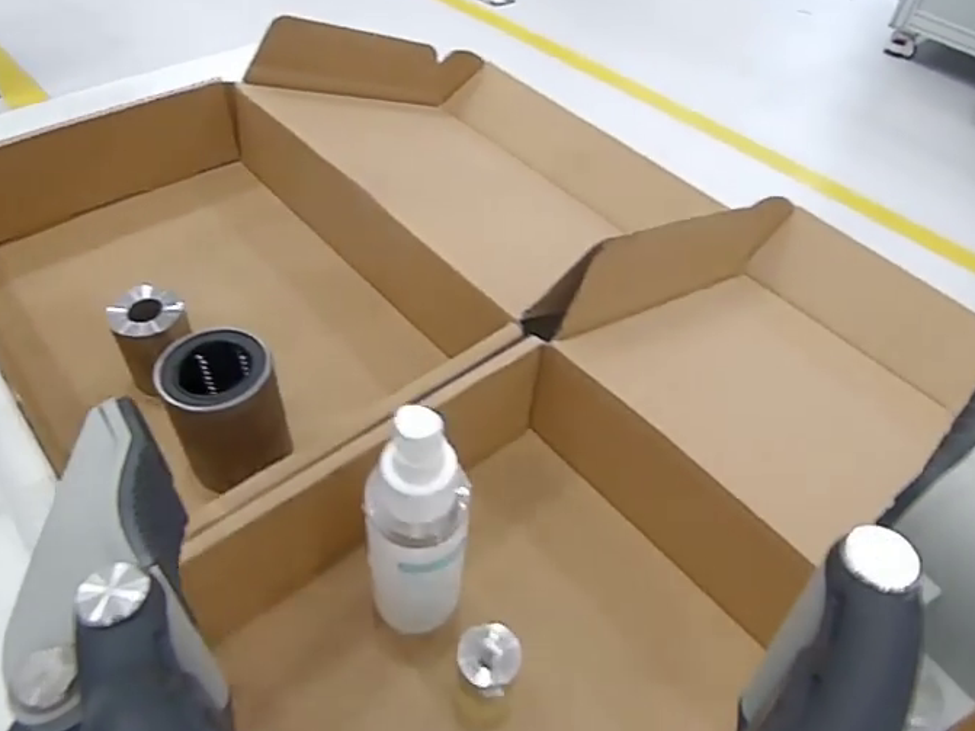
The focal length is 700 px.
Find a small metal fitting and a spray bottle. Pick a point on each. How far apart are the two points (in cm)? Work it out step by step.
Small metal fitting: at (491, 656), depth ≈ 26.2 cm
Spray bottle: at (414, 544), depth ≈ 25.1 cm
Gap in the image plane ≈ 5.4 cm
Depth gap = 26.2 - 25.1 = 1.1 cm
Straight-line distance = √(gap in the image plane² + depth gap²) = √(5.4² + 1.1²) = 5.5 cm
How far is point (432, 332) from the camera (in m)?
0.425
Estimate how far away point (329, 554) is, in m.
0.322
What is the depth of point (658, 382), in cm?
34.8
